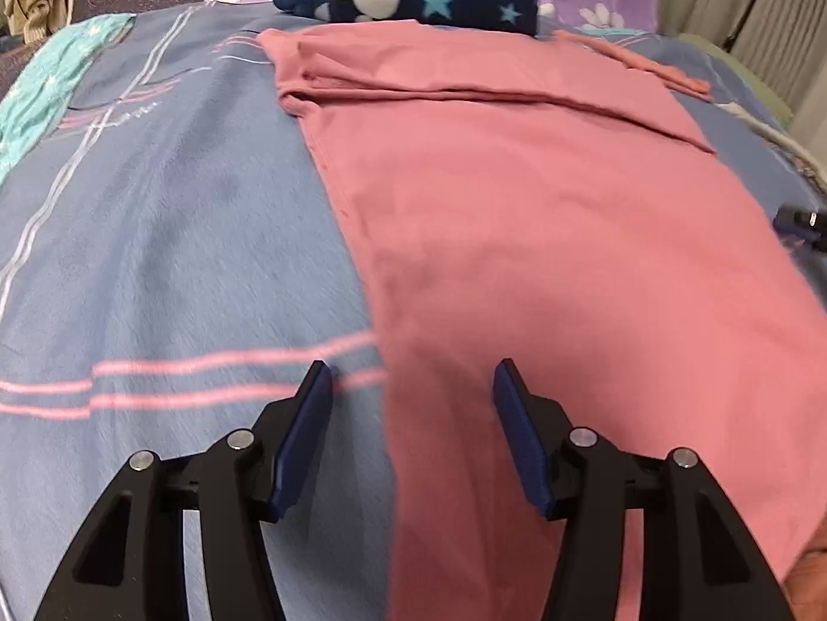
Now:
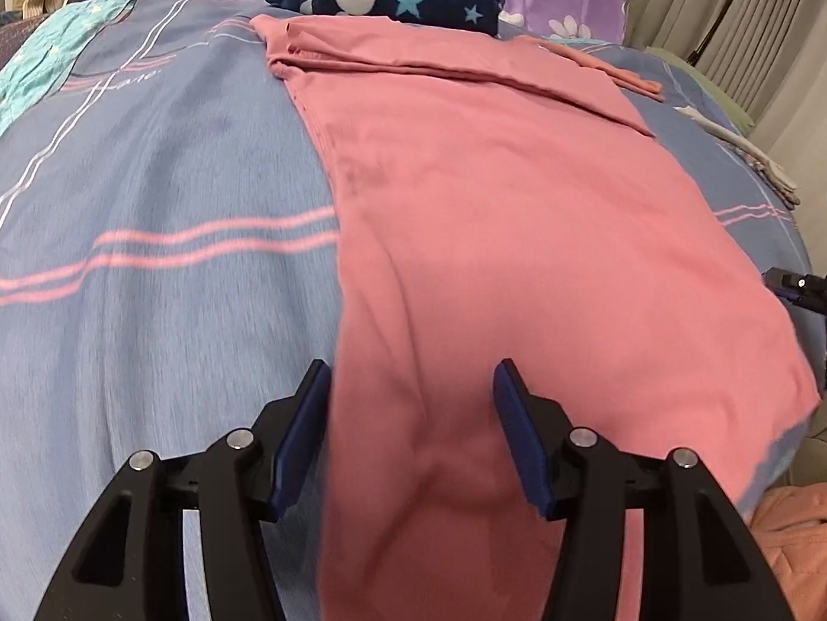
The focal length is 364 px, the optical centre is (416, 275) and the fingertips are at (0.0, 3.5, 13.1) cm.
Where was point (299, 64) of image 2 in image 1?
[315, 96]
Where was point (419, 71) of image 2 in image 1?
[460, 96]
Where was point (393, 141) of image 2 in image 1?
[434, 202]
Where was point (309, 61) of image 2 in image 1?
[327, 91]
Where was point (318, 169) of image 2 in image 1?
[345, 258]
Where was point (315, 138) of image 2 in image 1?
[339, 212]
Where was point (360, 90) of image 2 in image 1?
[390, 128]
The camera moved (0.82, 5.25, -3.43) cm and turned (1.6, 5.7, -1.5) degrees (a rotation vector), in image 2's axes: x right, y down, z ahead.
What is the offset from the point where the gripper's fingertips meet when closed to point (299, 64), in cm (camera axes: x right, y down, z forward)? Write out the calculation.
Match in image 1: (315, 96)
Lens distortion: too large to triangulate
Estimated depth ≈ 24.5 cm
Right of the camera ≈ -9.4 cm
Down from the camera ≈ -16.9 cm
Offset = (right, down, depth) − fingertips = (-9.4, -16.9, 24.5) − (0.0, 3.5, 13.1) = (-9.4, -20.4, 11.4) cm
Would the fingertips close on that exact spot? no
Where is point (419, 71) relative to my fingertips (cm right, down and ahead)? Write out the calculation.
Match in image 1: (460, 96)
Lens distortion: too large to triangulate
Estimated depth ≈ 27.1 cm
Right of the camera ≈ 0.2 cm
Down from the camera ≈ -17.1 cm
Offset = (right, down, depth) − fingertips = (0.2, -17.1, 27.1) − (0.0, 3.5, 13.1) = (0.2, -20.6, 14.0) cm
Would the fingertips close on that exact spot? no
